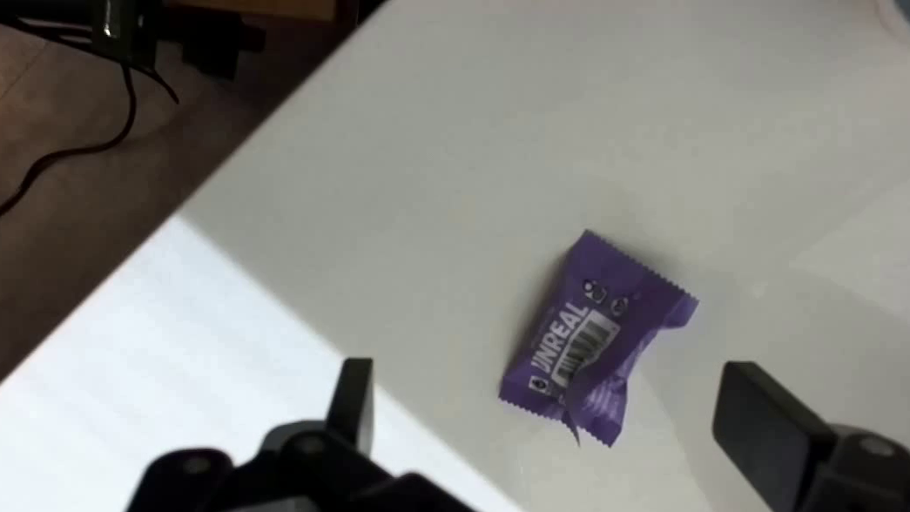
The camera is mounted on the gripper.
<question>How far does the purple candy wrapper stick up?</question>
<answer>2.4 cm.</answer>
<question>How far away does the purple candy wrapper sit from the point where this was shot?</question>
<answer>23.4 cm.</answer>
